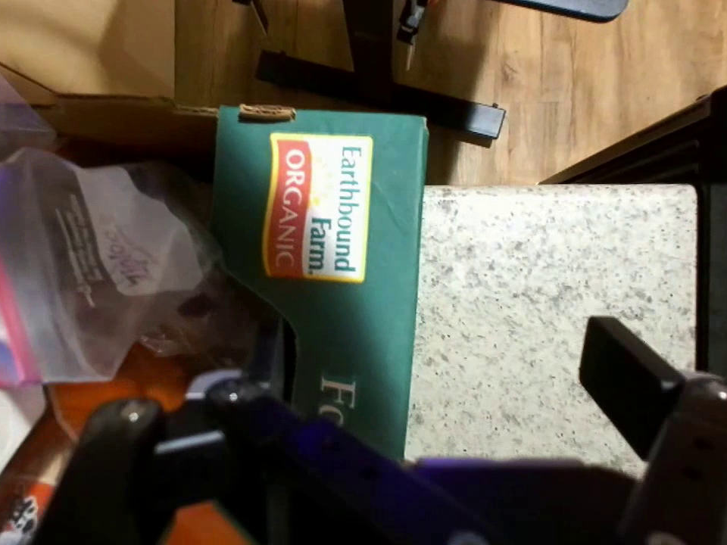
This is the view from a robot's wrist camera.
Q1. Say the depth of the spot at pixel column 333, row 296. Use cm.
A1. 27.0

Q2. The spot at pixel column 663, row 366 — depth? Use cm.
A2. 13.2

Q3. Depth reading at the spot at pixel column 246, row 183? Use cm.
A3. 27.0

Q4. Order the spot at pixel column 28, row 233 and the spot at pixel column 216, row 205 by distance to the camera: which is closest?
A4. spot at pixel column 28, row 233

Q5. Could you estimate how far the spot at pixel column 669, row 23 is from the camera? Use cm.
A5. 144.4

